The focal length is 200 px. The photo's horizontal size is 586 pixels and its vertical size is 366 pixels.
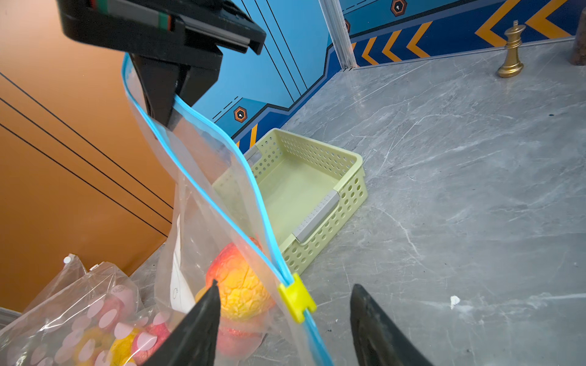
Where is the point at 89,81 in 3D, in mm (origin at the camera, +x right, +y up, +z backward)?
(-442, 205, -459)

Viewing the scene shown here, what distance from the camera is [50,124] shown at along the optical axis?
0.45 meters

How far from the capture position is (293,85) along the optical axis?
73.4cm

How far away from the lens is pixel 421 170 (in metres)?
0.33

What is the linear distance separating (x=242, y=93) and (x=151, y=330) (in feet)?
1.91

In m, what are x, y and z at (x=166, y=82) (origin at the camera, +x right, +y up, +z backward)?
(-0.071, 0.053, -0.120)

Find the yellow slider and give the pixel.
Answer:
(296, 297)

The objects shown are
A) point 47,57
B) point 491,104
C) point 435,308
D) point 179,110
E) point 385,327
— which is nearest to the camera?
point 385,327

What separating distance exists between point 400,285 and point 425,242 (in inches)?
2.41

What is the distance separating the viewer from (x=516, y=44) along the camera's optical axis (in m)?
0.33

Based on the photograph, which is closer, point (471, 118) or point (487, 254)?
point (487, 254)

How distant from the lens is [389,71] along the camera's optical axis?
0.58 m

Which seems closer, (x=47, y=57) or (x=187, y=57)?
(x=187, y=57)

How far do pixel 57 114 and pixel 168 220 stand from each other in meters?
0.34

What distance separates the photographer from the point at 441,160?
322mm

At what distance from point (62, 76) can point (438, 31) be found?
900mm

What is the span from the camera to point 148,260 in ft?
1.90

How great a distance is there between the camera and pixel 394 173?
35.1 cm
